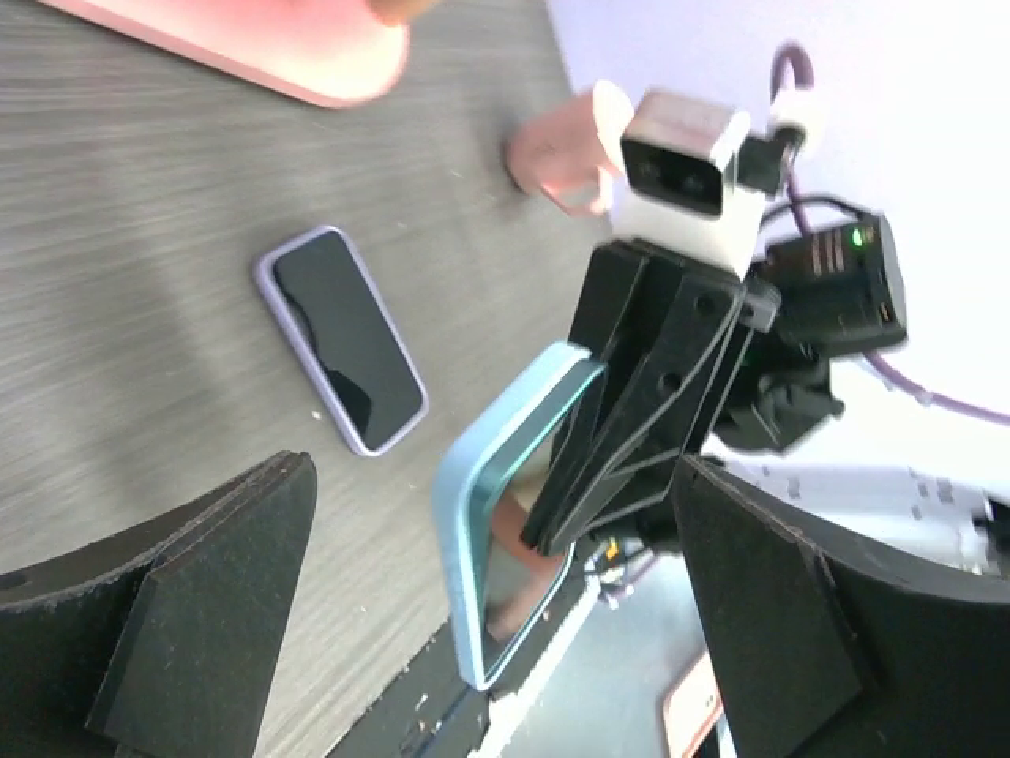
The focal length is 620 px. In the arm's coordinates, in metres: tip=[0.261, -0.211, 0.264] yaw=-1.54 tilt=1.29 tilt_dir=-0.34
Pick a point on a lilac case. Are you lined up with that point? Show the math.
Lilac case: pixel (264, 269)
Spot straight below the gripper: (99, 494)
Offset right in the image ≈ 0.067 m
Offset up in the image ≈ 0.138 m
Image right, in the arm's axes = (cos(yaw), sin(yaw)) = (cos(-1.54), sin(-1.54)) = (0.031, -1.000)
Image up, in the arm's axes = (-sin(yaw), cos(yaw)) = (1.000, 0.031)
Move = offset right * image right + offset up * image up = 0.067 * (0.031, -1.000) + 0.138 * (1.000, 0.031) = (0.140, -0.063) m
Target = tip + move = (0.261, -0.211) + (0.140, -0.063) = (0.401, -0.274) m
Length of the move = sqrt(0.140^2 + (-0.063)^2) = 0.154 m
Lined up (within 0.02 m)? 0.154 >= 0.02, so no
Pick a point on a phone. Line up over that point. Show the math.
Phone: pixel (317, 288)
Spot straight below the gripper: (99, 494)
Offset right in the image ≈ 0.105 m
Offset up in the image ≈ 0.137 m
Image right, in the arm's axes = (cos(yaw), sin(yaw)) = (cos(-1.54), sin(-1.54)) = (0.031, -1.000)
Image up, in the arm's axes = (-sin(yaw), cos(yaw)) = (1.000, 0.031)
Move = offset right * image right + offset up * image up = 0.105 * (0.031, -1.000) + 0.137 * (1.000, 0.031) = (0.140, -0.101) m
Target = tip + move = (0.261, -0.211) + (0.140, -0.101) = (0.401, -0.312) m
Length of the move = sqrt(0.140^2 + (-0.101)^2) = 0.173 m
Lined up before the move (within 0.02 m)? 0.173 >= 0.02, so no
